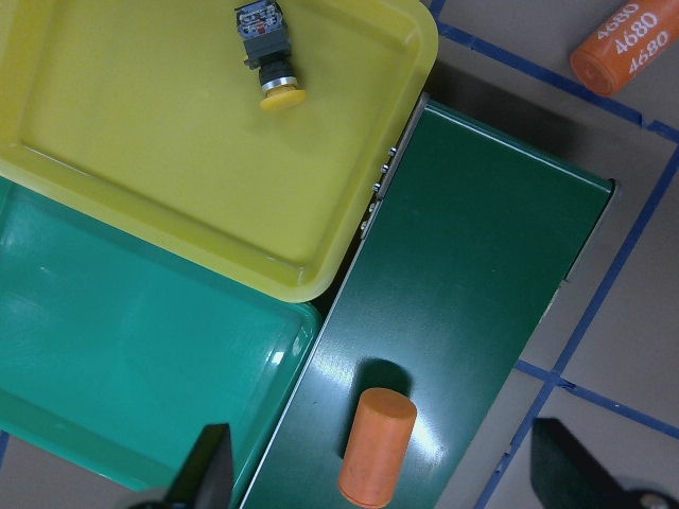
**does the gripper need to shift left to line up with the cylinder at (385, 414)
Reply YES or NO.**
NO

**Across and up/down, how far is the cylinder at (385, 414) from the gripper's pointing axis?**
right by 21 millimetres, then down by 89 millimetres

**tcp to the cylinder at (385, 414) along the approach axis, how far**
212 millimetres

